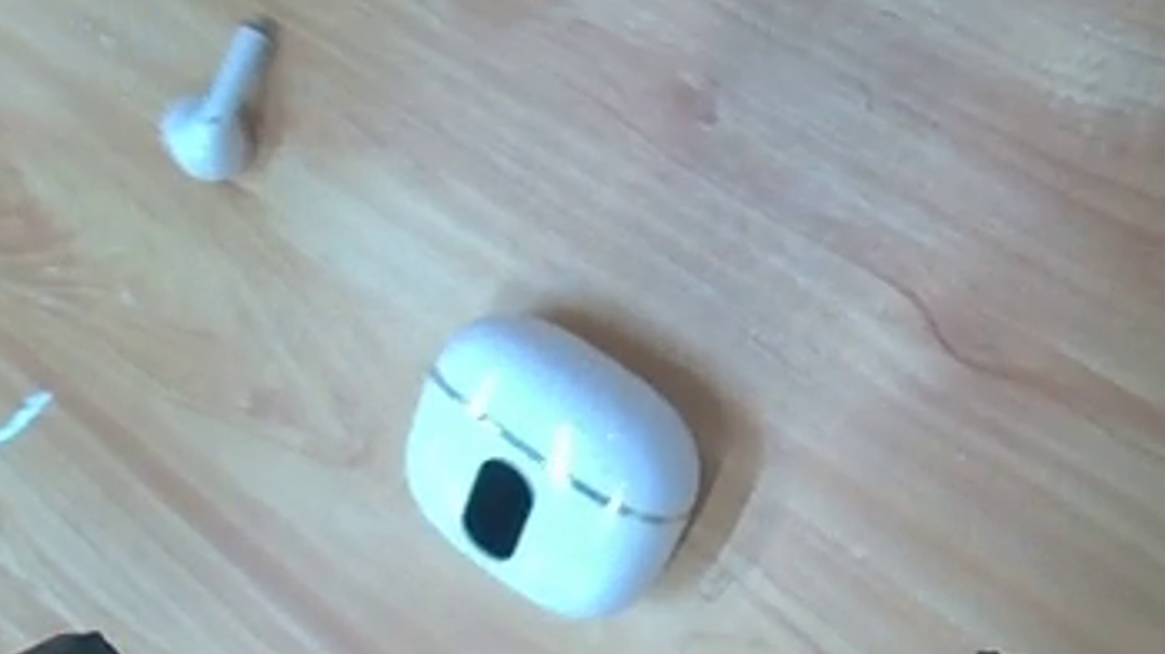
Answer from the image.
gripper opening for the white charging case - 5.2 cm
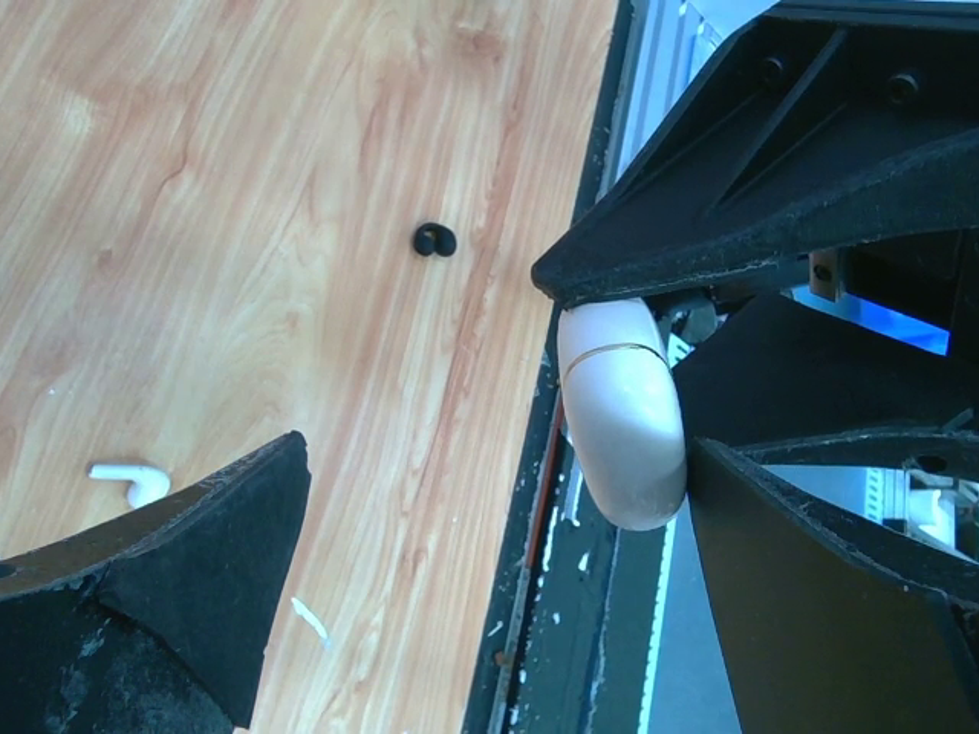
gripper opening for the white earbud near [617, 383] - 2.2 cm
